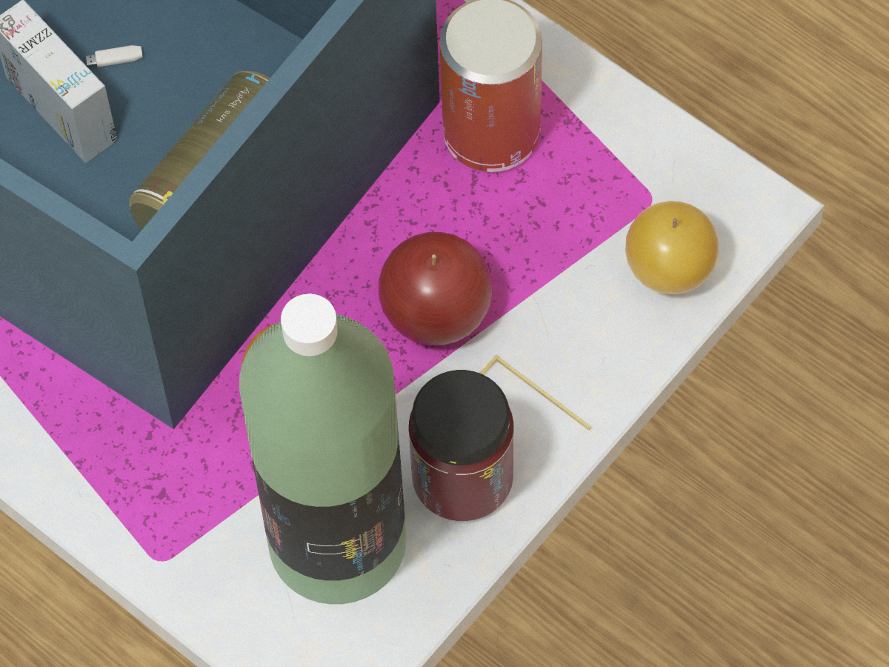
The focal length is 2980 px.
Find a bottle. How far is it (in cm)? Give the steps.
Position in the image: (325, 452)
Opposite edges: (253, 462), (398, 435)
Size in pixels = sqrt((398 - 253)^2 + (462 - 435)^2) = 147 px
Actual size ≈ 8.5 cm
Distance from the camera = focal length * actual size / size in pixels = 2980 * 8.5 / 147 = 172.3 cm
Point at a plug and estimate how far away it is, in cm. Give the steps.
Position in the image: (115, 55)
Opposite edges: (86, 61), (141, 51)
Size in pixels = sqrt((141 - 86)^2 + (61 - 51)^2) = 56 px
Actual size ≈ 3.9 cm
Distance from the camera = focal length * actual size / size in pixels = 2980 * 3.9 / 56 = 207.5 cm
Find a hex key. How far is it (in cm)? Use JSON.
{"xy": [535, 388], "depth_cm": 194.0}
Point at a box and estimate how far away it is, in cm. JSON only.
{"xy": [55, 81], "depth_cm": 196.5}
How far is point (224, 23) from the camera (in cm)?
206.9
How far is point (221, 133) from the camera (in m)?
1.952
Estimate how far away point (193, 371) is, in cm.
190.8
